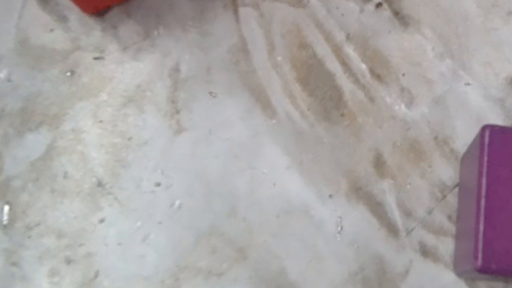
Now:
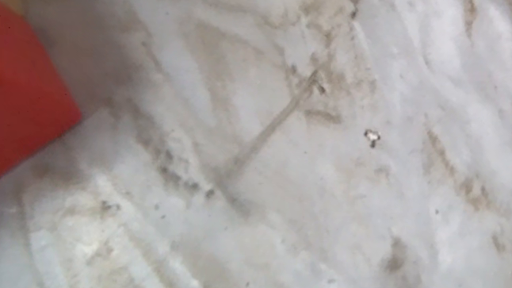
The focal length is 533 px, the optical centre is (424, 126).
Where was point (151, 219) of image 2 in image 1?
[333, 15]
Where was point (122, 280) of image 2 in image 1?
[307, 53]
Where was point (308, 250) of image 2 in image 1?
[451, 59]
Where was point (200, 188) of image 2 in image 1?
[372, 0]
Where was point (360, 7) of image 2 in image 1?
out of view
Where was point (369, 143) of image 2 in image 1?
out of view
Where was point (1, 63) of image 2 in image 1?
out of view
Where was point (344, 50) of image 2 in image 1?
out of view
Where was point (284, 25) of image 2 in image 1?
out of view
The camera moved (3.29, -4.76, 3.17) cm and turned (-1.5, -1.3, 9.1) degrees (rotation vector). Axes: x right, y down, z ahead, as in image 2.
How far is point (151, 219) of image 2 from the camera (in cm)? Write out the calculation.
In image 1: (333, 15)
Lens distortion: small, but non-square pixels can throw off triangulation
Depth by eye ≈ 11.6 cm
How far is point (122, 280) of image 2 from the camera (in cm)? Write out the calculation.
In image 1: (307, 53)
Lens distortion: small, but non-square pixels can throw off triangulation
Depth by eye ≈ 11.3 cm
